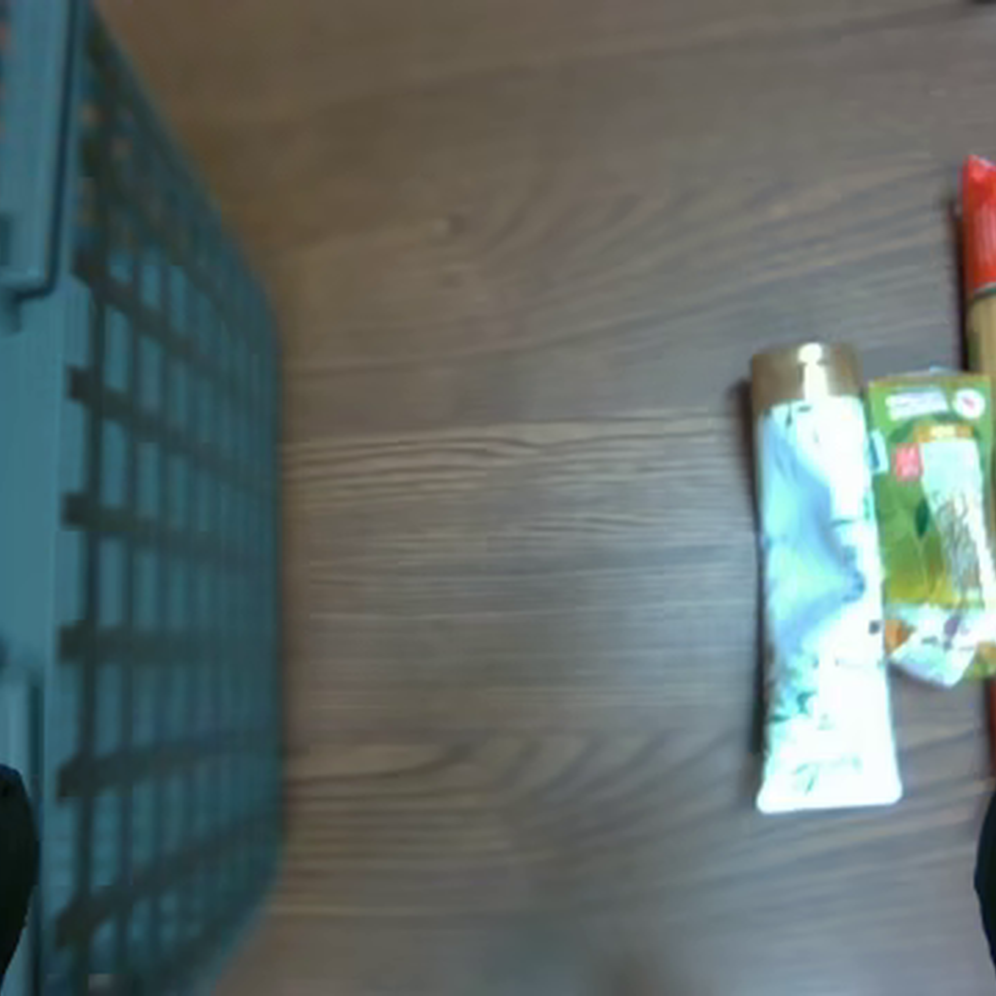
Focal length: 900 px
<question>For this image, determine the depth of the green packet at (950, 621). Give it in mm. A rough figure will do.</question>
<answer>388</answer>
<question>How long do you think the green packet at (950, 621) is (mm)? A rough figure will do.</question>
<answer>139</answer>
